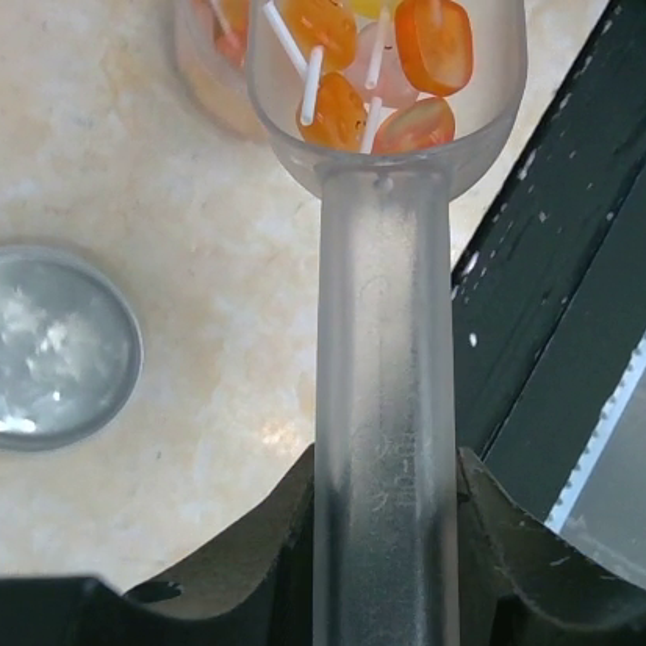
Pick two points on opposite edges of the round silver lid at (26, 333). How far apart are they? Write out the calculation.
Physical span ≈ 8.6 cm
Endpoints: (26, 246), (26, 451)
Span in pixels = 451 - 246 = 205 px
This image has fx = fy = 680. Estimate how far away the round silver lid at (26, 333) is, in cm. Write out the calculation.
Depth = focal length × physical span / span in pixels = 680 × 8.6 / 205 = 28.5 cm
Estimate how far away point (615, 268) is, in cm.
38.3
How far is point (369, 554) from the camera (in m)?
0.11
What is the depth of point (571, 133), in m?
0.37
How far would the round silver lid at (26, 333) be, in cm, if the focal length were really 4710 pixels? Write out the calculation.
Depth = focal length × physical span / span in pixels = 4710 × 8.6 / 205 = 197.6 cm
